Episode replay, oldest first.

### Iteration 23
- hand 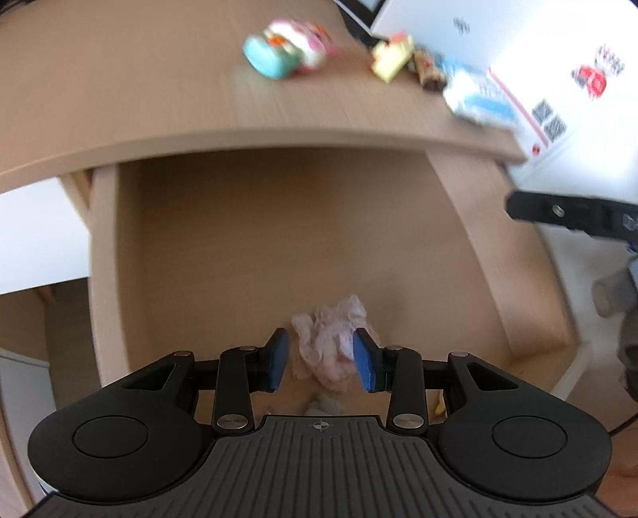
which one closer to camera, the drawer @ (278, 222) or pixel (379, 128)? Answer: pixel (379, 128)
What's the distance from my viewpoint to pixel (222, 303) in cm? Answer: 24.3
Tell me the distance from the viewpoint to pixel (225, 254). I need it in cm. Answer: 25.9

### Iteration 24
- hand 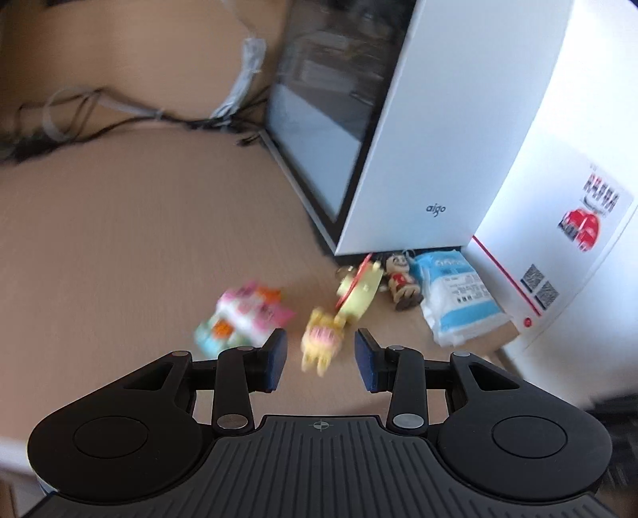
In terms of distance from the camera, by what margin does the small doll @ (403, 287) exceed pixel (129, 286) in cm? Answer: 5.8
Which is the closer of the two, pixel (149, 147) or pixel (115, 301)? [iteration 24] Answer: pixel (115, 301)

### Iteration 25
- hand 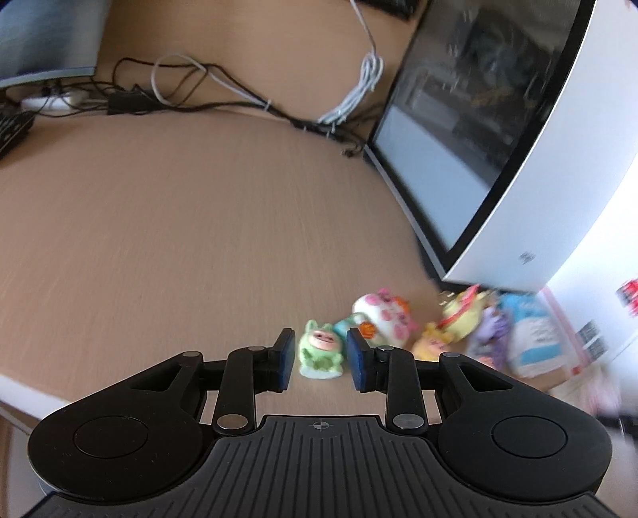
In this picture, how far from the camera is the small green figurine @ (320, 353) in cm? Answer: 18.8
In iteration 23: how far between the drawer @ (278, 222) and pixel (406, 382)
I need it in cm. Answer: 23.4
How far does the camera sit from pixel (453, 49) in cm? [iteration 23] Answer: 28.1
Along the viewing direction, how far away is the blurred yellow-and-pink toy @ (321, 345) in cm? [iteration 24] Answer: 20.1
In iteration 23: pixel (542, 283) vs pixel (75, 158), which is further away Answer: pixel (542, 283)
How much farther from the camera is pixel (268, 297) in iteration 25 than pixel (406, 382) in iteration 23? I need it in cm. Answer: 15.8
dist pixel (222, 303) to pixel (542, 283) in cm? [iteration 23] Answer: 36.1
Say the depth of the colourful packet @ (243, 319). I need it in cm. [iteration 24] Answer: 18.9
